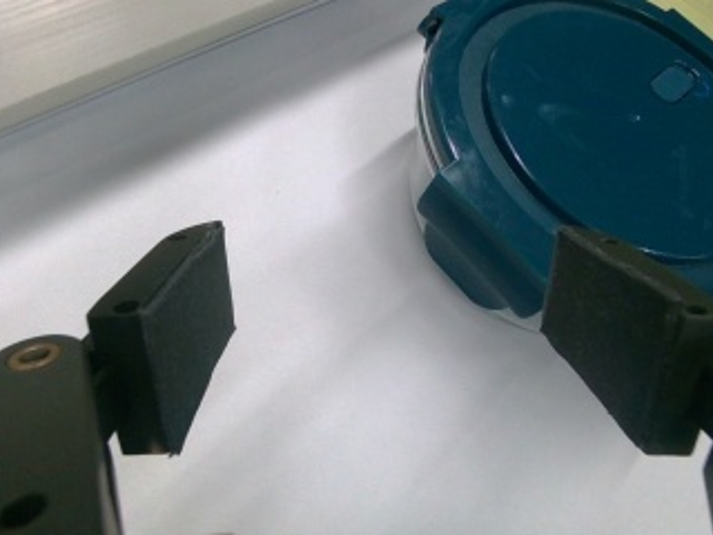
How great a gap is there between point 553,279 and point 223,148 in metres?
0.158

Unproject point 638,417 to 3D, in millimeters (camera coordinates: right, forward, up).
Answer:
(47, 80, -25)

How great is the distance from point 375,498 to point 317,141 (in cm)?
15.1

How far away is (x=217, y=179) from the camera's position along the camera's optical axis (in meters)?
0.204

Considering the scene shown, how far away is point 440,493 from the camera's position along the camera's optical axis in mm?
169

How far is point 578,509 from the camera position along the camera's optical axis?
0.177 meters

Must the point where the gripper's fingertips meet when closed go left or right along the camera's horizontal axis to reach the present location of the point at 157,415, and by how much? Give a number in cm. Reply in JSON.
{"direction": "left", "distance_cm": 3.7}

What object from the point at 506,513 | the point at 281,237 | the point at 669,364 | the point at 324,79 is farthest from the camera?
the point at 324,79

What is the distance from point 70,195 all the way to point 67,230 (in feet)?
0.052

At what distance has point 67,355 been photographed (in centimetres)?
7.1

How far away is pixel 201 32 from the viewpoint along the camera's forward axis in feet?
0.720

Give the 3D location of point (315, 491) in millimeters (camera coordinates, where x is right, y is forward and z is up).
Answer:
(-14, 161, -75)

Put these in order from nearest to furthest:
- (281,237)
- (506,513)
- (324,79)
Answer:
1. (506,513)
2. (281,237)
3. (324,79)

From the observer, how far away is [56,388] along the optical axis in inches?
2.55

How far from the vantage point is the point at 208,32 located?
0.222m

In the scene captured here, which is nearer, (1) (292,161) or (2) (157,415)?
(2) (157,415)

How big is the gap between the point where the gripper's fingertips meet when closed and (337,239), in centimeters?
9.7

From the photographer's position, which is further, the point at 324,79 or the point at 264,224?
the point at 324,79

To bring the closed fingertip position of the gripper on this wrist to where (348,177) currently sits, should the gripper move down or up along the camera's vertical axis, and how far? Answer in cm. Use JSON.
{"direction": "up", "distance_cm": 3.6}

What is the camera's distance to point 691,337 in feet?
0.235

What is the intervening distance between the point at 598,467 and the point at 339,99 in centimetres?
19.6

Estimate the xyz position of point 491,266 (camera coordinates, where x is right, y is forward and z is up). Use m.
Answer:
(0.040, 0.143, 0.000)

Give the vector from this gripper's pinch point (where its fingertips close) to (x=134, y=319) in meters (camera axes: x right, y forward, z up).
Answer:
(-0.038, -0.036, -0.012)

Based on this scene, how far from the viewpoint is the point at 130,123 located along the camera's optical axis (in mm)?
206

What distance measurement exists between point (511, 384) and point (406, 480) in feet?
0.189
